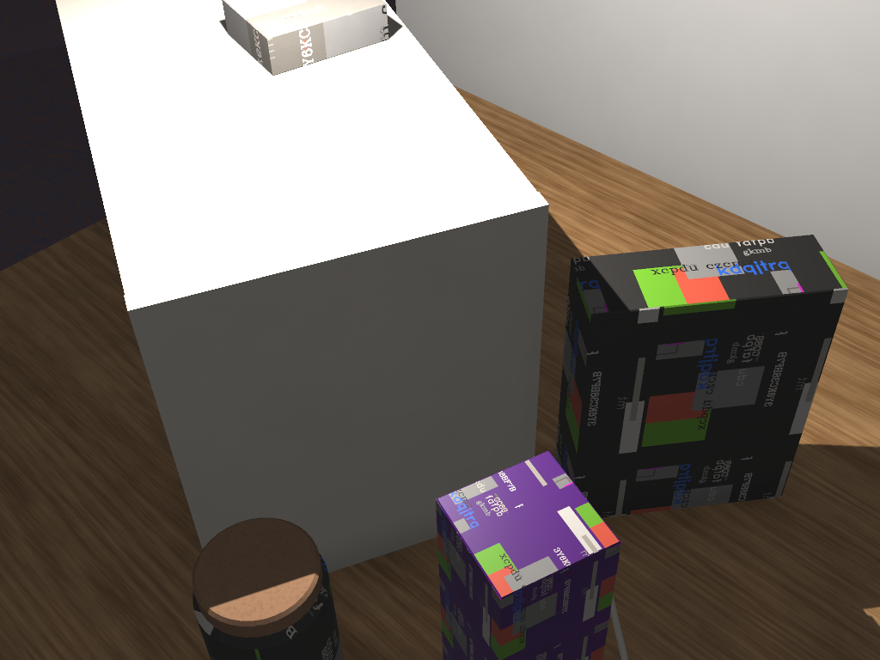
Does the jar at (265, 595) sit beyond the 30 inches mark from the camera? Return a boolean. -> False
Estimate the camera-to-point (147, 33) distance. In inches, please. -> Estimated at 29.6 inches.
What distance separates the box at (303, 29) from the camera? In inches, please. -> Looks like 27.2 inches.
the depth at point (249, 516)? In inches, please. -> Depth: 25.9 inches.
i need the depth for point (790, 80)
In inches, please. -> Roughly 35.8 inches from the viewpoint.
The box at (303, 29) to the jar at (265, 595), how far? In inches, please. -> The distance is about 14.8 inches.
